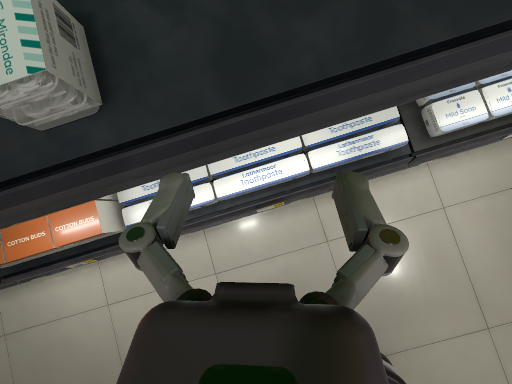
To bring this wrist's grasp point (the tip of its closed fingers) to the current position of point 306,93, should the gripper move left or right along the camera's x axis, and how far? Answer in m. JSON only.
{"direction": "right", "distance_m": 0.036}

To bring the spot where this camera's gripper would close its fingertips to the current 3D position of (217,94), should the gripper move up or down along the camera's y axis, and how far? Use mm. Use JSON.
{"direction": "up", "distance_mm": 68}

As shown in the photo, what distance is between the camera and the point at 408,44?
17.1 cm

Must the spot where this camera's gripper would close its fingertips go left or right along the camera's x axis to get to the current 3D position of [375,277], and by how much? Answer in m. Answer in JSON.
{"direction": "right", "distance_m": 0.036}

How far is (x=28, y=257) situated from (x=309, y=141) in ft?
1.86

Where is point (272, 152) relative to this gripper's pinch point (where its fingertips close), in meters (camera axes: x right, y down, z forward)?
(0.028, -0.071, 0.338)

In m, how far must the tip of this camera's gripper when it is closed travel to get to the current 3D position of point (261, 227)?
1.16

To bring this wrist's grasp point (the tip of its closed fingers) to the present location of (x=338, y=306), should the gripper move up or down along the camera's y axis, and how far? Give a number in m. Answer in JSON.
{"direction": "down", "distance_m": 0.032}

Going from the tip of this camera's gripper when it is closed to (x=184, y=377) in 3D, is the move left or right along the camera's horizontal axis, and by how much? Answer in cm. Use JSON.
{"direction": "left", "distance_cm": 1.7}

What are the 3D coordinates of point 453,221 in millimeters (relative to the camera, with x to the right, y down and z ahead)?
(984, 147, 1201)

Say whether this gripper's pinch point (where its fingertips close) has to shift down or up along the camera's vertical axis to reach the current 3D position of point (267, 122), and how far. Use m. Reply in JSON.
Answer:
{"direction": "up", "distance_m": 0.049}

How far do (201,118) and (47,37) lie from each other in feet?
0.33

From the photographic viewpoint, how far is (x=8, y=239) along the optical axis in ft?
1.41

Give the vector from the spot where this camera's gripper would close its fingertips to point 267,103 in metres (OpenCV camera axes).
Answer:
(0.006, -0.064, 0.066)

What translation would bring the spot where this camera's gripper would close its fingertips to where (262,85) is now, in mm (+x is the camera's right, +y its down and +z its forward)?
(2, -74, 56)

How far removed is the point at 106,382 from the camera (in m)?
1.25

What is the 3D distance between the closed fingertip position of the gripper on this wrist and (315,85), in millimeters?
104

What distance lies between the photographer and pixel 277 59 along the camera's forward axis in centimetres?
17.7

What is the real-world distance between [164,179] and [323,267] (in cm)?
124.1

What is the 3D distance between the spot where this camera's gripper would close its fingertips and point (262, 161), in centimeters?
34.2
